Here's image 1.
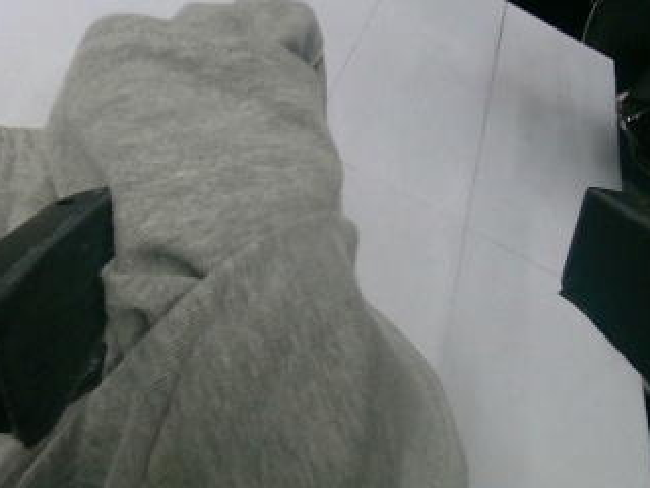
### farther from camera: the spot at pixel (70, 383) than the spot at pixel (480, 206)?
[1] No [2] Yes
[1]

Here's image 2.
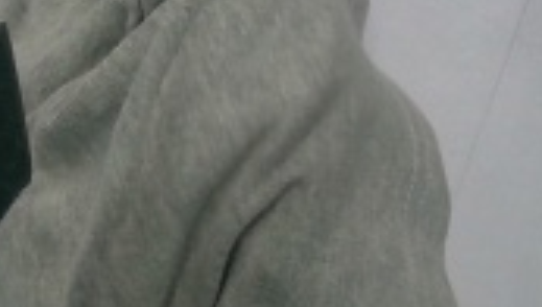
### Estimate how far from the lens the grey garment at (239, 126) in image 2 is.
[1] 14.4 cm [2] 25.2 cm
[1]

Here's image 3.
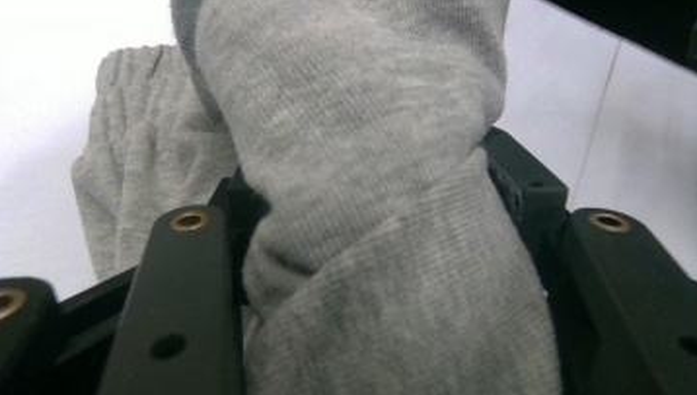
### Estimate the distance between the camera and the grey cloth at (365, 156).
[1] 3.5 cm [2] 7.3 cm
[2]

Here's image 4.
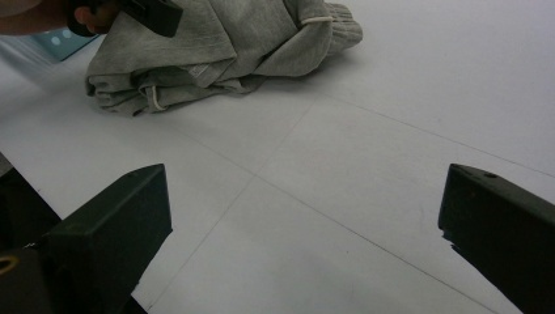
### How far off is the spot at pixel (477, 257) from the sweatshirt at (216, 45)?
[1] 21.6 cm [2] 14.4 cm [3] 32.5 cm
[1]

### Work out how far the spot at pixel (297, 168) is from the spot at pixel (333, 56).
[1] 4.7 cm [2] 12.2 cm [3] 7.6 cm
[2]

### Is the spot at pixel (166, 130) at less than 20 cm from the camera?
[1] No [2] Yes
[1]

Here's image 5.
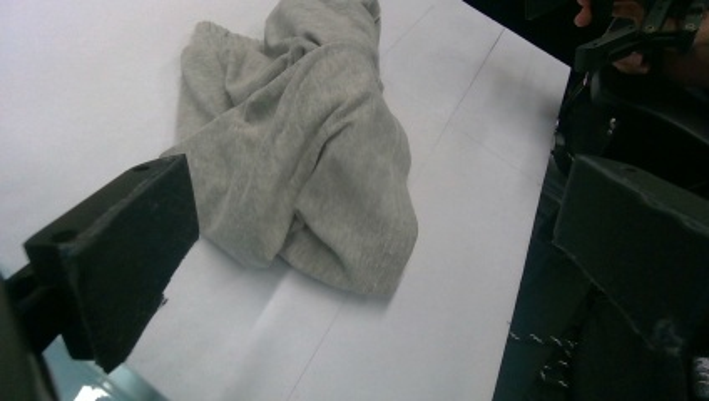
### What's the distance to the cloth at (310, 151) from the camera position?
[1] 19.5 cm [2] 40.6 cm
[1]

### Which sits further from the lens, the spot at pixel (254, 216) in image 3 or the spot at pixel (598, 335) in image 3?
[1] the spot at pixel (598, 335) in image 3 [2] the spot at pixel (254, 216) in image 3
[2]

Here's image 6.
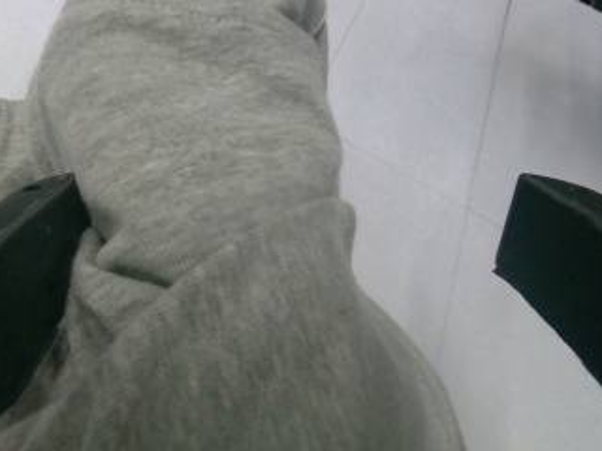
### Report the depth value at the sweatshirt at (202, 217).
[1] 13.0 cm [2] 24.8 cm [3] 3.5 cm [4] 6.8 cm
[4]

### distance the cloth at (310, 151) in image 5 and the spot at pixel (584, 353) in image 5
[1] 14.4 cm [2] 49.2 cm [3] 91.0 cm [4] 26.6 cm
[4]

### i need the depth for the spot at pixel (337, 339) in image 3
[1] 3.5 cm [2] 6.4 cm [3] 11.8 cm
[2]

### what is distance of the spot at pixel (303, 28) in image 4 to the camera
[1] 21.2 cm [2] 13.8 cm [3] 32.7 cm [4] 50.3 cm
[1]

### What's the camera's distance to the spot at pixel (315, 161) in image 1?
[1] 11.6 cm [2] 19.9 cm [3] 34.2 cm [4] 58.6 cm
[1]

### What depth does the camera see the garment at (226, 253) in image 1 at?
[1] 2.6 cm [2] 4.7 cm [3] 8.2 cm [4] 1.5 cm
[3]

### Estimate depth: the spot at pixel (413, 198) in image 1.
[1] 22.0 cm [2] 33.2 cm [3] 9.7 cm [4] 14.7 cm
[1]

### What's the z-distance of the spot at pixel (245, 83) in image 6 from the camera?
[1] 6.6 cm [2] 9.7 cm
[2]

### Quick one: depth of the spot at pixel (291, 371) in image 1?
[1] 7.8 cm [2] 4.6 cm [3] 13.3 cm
[1]

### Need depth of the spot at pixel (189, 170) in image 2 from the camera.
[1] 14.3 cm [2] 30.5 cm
[1]

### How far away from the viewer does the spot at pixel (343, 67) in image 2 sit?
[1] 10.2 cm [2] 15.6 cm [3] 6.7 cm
[2]

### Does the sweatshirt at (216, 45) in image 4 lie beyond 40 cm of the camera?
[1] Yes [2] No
[2]

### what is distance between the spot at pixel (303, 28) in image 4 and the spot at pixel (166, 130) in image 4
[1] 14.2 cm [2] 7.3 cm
[1]

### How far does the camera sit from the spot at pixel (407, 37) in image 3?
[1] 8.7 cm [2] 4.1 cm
[1]

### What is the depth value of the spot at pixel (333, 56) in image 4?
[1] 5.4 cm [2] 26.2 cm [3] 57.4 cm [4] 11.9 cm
[2]

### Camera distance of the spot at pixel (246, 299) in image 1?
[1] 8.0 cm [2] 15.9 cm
[1]

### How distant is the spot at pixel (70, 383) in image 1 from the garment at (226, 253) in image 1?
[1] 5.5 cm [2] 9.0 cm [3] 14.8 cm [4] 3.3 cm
[4]

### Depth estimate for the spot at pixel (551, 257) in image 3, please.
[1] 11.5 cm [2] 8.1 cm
[2]

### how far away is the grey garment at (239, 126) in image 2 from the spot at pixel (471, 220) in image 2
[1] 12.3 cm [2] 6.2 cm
[1]

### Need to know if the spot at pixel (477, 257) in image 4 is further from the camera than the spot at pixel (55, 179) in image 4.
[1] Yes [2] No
[2]

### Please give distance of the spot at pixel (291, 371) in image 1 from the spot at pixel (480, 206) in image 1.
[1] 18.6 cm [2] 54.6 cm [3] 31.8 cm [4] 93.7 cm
[1]

